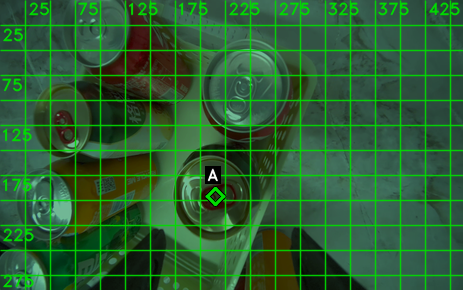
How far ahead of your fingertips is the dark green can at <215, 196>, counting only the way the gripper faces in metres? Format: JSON {"answer_m": 0.020}
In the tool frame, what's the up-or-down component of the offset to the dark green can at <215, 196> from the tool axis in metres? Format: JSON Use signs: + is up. {"up_m": 0.010}
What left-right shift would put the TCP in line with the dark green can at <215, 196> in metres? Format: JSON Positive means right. {"right_m": -0.009}
